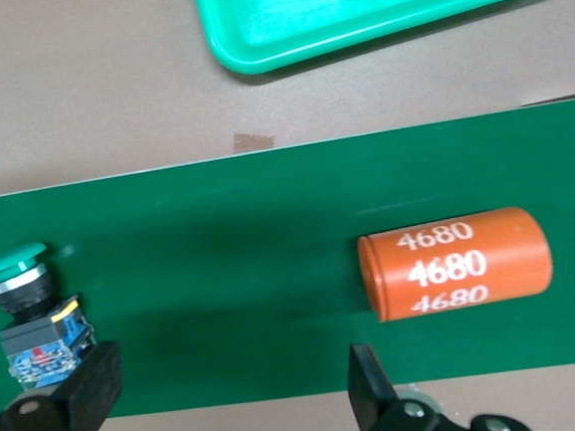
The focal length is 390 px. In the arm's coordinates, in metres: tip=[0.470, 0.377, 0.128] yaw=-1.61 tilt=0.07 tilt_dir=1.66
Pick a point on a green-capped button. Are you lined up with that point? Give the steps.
Green-capped button: at (14, 262)
Spot straight below the gripper: (251, 302)
Gap right in the picture ≈ -0.124 m
Gap up in the picture ≈ 0.029 m
Picture right, in the arm's axes = (cos(yaw), sin(yaw)) = (cos(-1.61), sin(-1.61)) = (-0.039, -0.999)
Picture up, in the arm's axes = (-sin(yaw), cos(yaw)) = (0.999, -0.039)
Move = gap right * picture right + gap up * picture up = -0.124 * (-0.039, -0.999) + 0.029 * (0.999, -0.039) = (0.034, 0.123) m
Goal = tip + move = (0.470, 0.377) + (0.034, 0.123) = (0.504, 0.500) m
Distance to move = sqrt(0.034^2 + 0.123^2) = 0.128 m
Lined up (within 0.02 m)? 0.128 >= 0.02, so no
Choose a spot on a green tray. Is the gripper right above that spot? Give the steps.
Green tray: at (268, 19)
Spot straight below the gripper: (251, 302)
Gap right in the picture ≈ 0.008 m
Gap up in the picture ≈ 0.178 m
Picture right, in the arm's axes = (cos(yaw), sin(yaw)) = (cos(-1.61), sin(-1.61)) = (-0.039, -0.999)
Picture up, in the arm's axes = (-sin(yaw), cos(yaw)) = (0.999, -0.039)
Move = gap right * picture right + gap up * picture up = 0.008 * (-0.039, -0.999) + 0.178 * (0.999, -0.039) = (0.178, -0.015) m
Goal = tip + move = (0.470, 0.377) + (0.178, -0.015) = (0.648, 0.362) m
Distance to move = sqrt(0.178^2 + (-0.015)^2) = 0.179 m
Lined up (within 0.02 m)? 0.179 >= 0.02, so no
